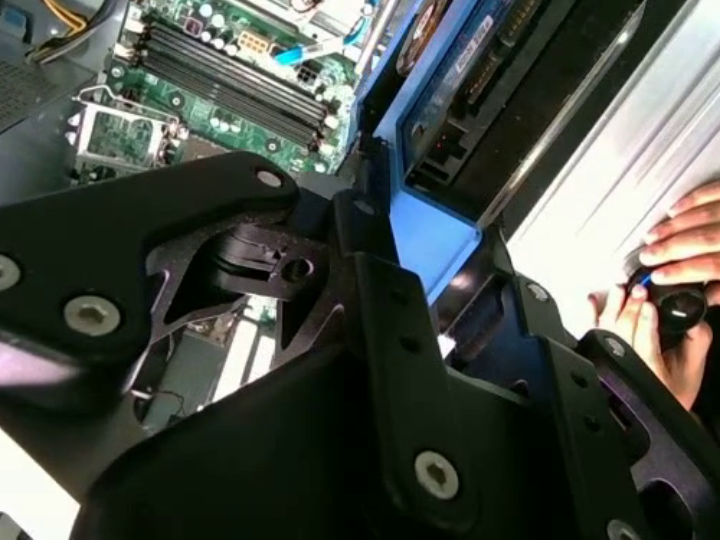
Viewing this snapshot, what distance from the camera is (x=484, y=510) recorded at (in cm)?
7.1

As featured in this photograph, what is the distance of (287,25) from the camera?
383mm

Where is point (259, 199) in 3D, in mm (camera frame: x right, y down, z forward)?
(-18, -13, 102)

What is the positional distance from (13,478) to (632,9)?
13.1cm

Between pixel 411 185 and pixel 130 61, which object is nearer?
pixel 411 185

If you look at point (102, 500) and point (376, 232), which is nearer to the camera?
point (102, 500)

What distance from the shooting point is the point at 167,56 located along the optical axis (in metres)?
0.386

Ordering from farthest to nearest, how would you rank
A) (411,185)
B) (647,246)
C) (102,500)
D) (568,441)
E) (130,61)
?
1. (647,246)
2. (130,61)
3. (411,185)
4. (568,441)
5. (102,500)

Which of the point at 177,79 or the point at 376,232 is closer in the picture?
the point at 376,232

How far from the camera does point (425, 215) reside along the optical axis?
5.25 inches

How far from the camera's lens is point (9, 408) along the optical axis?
0.066 m

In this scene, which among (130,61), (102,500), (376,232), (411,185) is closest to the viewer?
(102,500)

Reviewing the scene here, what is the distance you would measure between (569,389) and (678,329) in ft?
1.438

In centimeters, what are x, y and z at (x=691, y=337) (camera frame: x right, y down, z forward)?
(28.3, 5.8, 47.3)

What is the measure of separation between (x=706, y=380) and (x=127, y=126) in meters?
0.572

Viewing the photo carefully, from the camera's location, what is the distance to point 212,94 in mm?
398

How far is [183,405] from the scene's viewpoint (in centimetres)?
40.7

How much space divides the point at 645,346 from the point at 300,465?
0.453m

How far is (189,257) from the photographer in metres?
0.092

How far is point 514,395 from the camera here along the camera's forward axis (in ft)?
0.309

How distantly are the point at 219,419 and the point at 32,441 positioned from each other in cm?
2.0

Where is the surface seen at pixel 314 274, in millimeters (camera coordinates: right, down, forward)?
(-9, 1, 112)

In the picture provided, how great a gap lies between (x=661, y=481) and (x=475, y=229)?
6.5 centimetres
